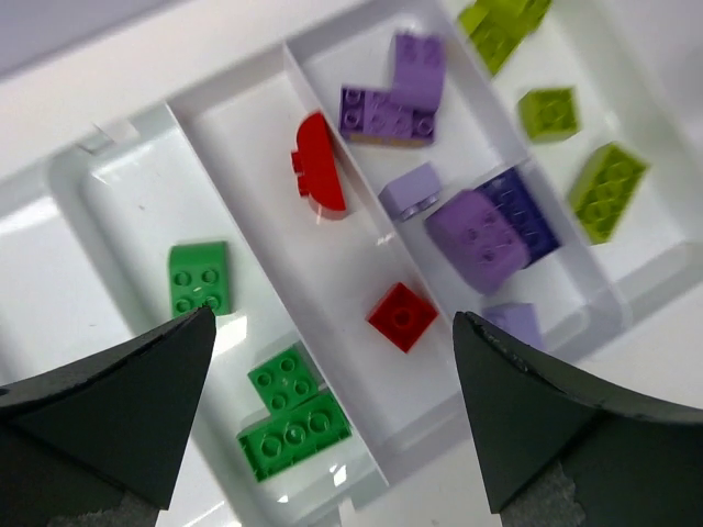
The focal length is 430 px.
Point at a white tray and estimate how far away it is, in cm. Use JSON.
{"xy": [111, 209], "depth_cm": 27.5}
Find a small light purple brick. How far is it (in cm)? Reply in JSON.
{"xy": [469, 231], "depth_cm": 25.7}
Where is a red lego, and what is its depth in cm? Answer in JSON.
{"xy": [401, 315], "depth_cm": 26.7}
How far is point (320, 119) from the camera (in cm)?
26.0
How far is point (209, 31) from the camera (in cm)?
29.5
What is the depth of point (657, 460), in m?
0.054
